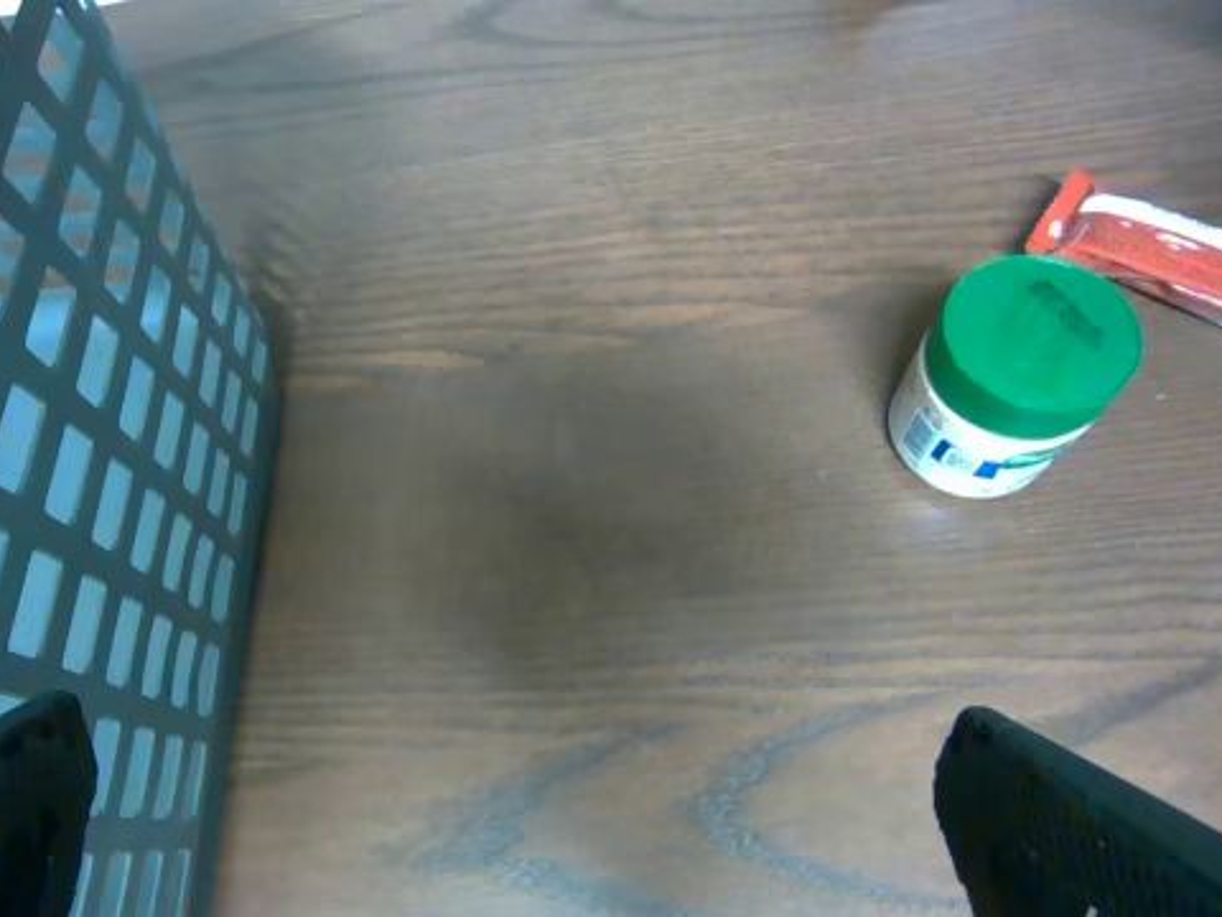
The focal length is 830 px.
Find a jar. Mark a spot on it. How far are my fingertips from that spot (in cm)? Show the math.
Where the fingertips would meet: pixel (523, 752), depth ≈ 9.5 cm
Jar: pixel (1024, 365), depth ≈ 28.7 cm
Forward = object depth − fingertip depth = 28.7 − 9.5 = 19.2 cm
Right of the fingertips ≈ 17.3 cm
Down from the fingertips ≈ -6.7 cm
Total distance = √(forward² + right² + down²) = √(19.2² + 17.3² + (-6.7)²) = 26.7 cm
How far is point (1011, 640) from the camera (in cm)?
33.0
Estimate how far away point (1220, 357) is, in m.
0.365
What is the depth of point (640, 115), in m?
0.468
